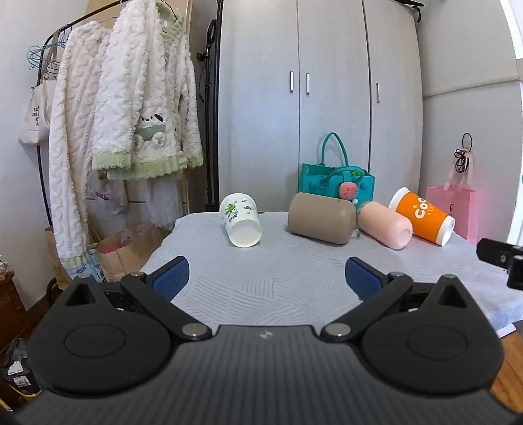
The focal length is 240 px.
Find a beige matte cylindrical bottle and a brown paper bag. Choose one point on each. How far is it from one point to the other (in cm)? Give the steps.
Beige matte cylindrical bottle: at (326, 219), depth ~ 38.5 cm
Brown paper bag: at (131, 257), depth ~ 85.6 cm
Difference in the image plane ~ 66.1 cm
Depth difference = 85.6 - 38.5 = 47.1 cm
Total distance = sqrt(difference in the image plane**2 + depth difference**2) = sqrt(66.1**2 + 47.1**2) = 81.2 cm
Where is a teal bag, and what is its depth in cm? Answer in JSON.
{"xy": [318, 179], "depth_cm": 86.5}
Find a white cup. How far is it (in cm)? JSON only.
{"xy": [238, 211], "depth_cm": 38.4}
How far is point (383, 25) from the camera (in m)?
0.891
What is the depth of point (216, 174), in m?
1.065
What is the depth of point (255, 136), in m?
1.000
